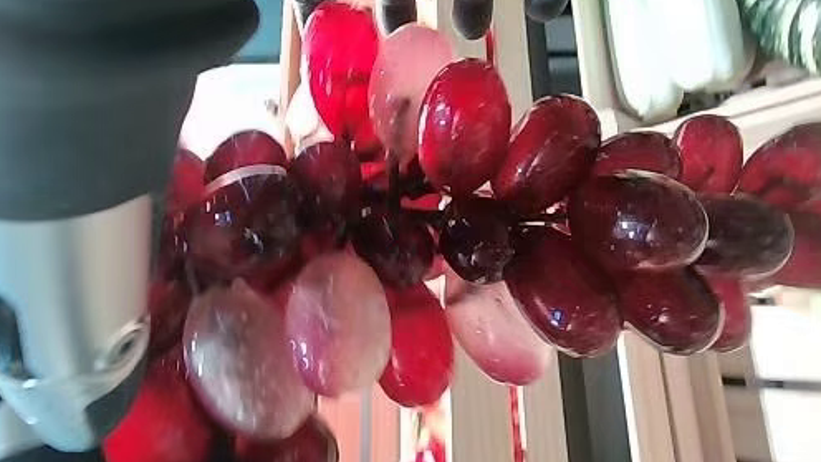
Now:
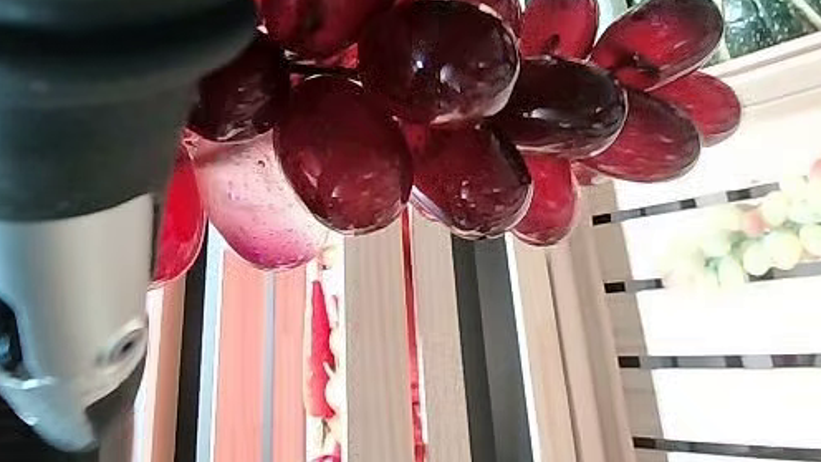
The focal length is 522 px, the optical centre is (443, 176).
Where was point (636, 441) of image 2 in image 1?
[740, 460]
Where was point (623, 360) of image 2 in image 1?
[726, 376]
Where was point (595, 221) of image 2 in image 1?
hidden
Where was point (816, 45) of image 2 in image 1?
out of view
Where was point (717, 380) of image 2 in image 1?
out of view
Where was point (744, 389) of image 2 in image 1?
out of view
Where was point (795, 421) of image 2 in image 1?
out of view
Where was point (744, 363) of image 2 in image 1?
out of view
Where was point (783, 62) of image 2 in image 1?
out of view
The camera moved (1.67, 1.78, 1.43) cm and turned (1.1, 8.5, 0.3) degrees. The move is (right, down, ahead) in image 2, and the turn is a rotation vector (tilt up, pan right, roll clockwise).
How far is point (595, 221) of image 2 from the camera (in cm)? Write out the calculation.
Same point in image 1: hidden, so can't triangulate
Estimated depth ≈ 59.3 cm
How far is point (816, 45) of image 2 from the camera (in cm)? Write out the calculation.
Same point in image 1: out of view, so can't triangulate
Estimated depth ≈ 36.9 cm
